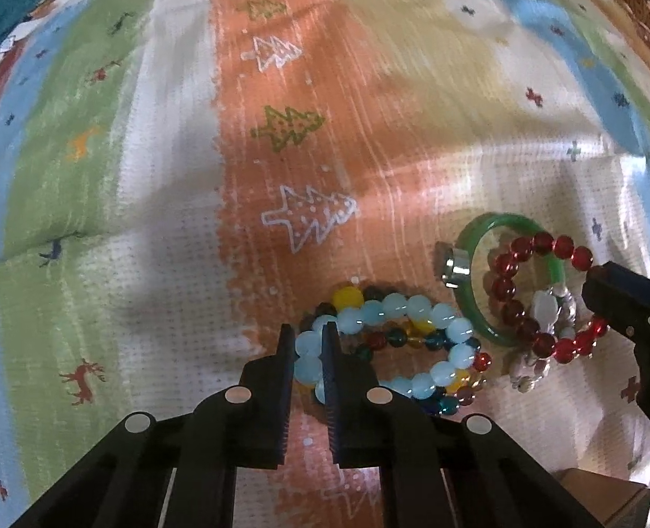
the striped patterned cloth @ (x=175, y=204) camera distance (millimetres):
149
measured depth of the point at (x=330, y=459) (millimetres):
130
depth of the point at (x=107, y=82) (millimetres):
182
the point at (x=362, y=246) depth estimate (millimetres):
155
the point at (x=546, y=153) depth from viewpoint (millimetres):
166
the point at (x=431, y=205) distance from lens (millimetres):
158
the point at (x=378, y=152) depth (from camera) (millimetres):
162
